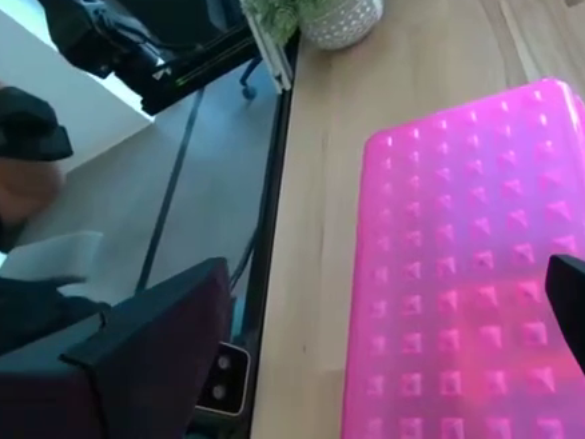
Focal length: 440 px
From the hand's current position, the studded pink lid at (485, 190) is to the right.
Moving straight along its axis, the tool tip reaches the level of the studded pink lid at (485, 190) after 58 mm.
